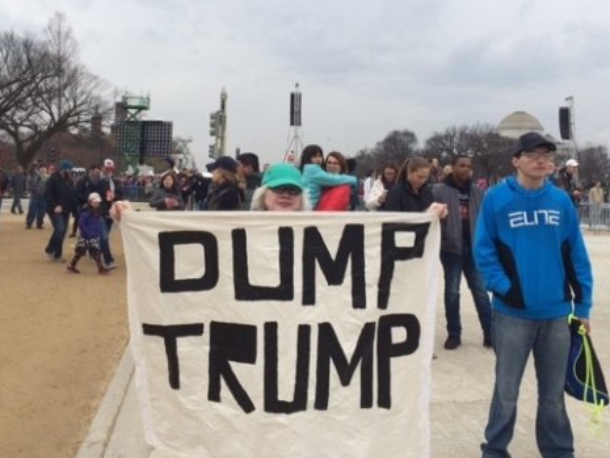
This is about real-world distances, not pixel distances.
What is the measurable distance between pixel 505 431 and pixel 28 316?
19.9 ft

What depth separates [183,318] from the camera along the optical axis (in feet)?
12.6

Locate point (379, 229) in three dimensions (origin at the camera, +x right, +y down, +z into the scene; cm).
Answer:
(40, 0, 392)

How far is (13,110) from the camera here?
52670 mm

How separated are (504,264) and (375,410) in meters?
1.10

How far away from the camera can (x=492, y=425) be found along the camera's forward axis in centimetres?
420

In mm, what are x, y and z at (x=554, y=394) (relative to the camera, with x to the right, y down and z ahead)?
(1413, 938, 4136)

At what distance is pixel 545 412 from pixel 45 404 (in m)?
3.51

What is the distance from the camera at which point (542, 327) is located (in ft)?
13.4

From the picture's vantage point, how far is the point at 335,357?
3.81 meters

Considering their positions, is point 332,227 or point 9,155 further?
point 9,155

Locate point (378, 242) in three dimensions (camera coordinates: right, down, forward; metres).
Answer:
(0.40, 0.07, 3.93)

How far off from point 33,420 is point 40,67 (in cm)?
5151

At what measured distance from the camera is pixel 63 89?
53356mm

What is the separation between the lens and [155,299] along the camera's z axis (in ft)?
12.7

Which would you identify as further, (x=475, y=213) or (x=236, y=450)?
(x=475, y=213)

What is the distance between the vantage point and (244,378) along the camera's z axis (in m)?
3.79

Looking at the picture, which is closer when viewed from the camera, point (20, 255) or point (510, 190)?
point (510, 190)

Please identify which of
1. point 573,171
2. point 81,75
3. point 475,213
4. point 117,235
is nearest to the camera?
point 475,213

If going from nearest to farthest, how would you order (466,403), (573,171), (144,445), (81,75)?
(144,445) < (466,403) < (573,171) < (81,75)

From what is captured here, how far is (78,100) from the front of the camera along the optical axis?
181 feet

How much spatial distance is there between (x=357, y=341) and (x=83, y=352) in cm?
397

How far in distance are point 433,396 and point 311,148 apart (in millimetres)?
2977
